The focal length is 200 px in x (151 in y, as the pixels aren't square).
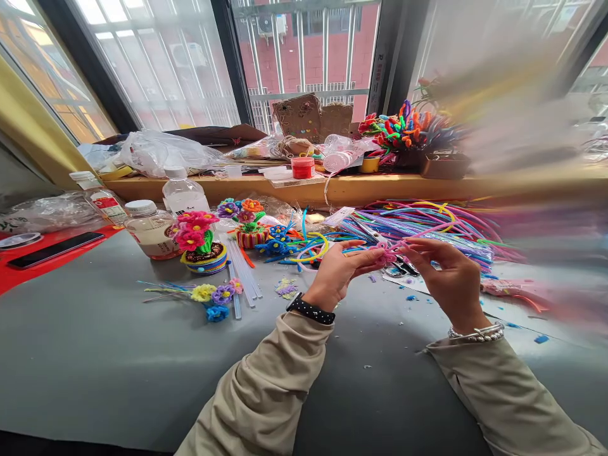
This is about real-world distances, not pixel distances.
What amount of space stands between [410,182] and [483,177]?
0.189 metres

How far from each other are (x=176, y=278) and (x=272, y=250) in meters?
0.181

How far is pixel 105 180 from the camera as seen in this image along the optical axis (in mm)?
661

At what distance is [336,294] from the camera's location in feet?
0.775

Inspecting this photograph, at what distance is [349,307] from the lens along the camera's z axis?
1.013 ft

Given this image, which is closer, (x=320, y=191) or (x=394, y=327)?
(x=394, y=327)

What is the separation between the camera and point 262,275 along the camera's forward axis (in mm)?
373

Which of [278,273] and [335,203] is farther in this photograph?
[335,203]

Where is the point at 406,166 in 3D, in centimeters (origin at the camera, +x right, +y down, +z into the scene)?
(30.4, -24.3, 58.5)

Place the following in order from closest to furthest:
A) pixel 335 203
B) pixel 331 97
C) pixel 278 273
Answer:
pixel 278 273 → pixel 335 203 → pixel 331 97

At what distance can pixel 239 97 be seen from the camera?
0.937 metres

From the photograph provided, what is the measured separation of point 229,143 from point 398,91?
2.600ft

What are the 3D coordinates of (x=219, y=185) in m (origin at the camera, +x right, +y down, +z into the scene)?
(-0.254, -0.172, 0.604)

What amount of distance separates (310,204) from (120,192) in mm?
654

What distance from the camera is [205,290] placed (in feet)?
0.967

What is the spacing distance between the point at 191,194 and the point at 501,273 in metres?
0.598

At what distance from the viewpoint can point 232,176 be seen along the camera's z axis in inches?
23.50

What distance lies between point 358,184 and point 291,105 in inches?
30.40

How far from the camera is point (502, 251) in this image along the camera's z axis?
0.395 meters

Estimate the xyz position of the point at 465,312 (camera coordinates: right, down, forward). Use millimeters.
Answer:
(173, 120, 213)

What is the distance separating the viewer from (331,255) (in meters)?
0.278

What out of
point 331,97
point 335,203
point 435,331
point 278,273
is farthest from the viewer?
point 331,97
